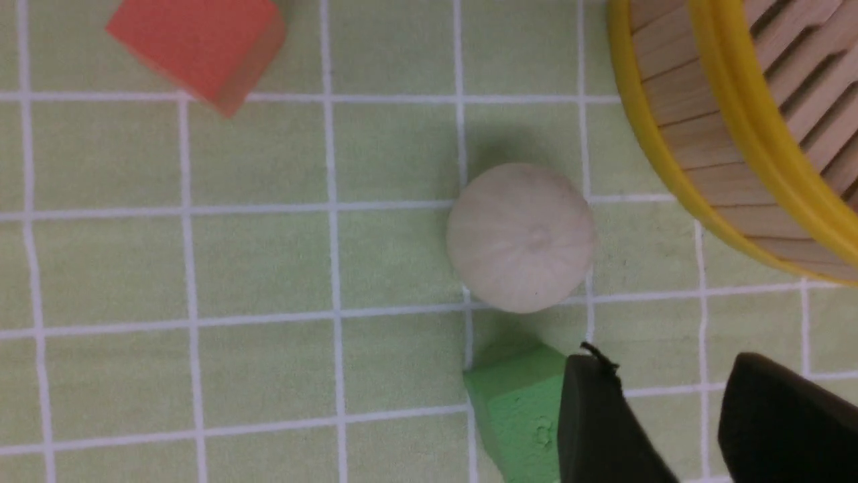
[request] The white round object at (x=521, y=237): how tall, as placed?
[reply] As it sits, the white round object at (x=521, y=237) is 3.6 centimetres tall.
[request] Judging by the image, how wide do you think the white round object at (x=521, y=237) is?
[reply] To grasp the white round object at (x=521, y=237), the gripper must open about 4.9 centimetres.
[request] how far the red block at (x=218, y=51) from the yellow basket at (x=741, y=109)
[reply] Taking depth into account, the red block at (x=218, y=51) and the yellow basket at (x=741, y=109) are 15.4 centimetres apart.
